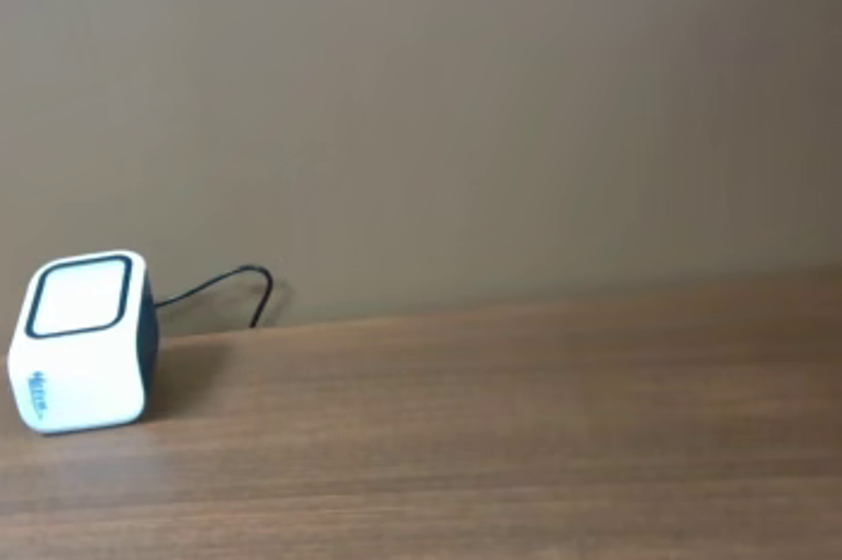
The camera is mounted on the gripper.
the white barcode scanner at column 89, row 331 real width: 9.8 centimetres
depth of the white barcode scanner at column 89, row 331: 52.3 centimetres
